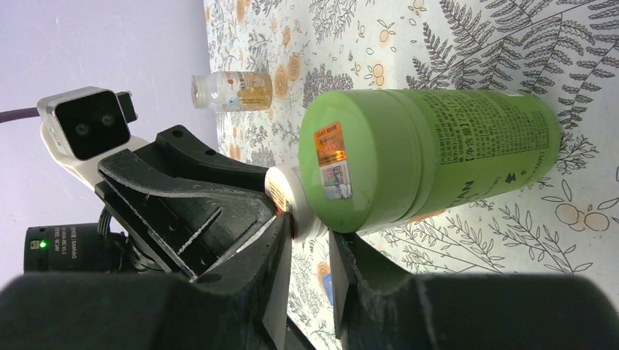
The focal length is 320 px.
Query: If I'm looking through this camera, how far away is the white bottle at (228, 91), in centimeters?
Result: about 38.6 cm
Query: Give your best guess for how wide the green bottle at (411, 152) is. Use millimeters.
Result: about 46 mm
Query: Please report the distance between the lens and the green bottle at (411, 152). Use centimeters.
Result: about 9.4 cm
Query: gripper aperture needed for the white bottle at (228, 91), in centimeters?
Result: about 4.8 cm
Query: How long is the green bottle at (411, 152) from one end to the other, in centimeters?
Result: about 11.2 cm
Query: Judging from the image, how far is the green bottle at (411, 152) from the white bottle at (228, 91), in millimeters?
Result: about 336 mm
